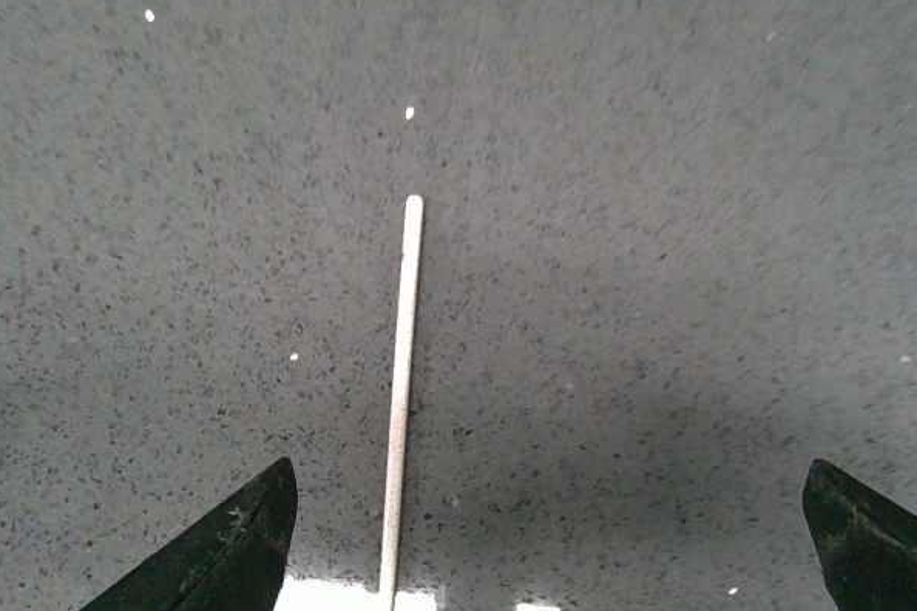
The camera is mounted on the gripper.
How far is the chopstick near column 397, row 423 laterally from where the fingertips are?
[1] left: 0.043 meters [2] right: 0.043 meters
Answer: [1]
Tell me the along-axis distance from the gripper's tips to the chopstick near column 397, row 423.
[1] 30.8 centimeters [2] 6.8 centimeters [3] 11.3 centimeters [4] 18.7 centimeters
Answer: [3]
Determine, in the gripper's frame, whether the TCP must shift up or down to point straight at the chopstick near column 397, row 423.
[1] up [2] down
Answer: [2]
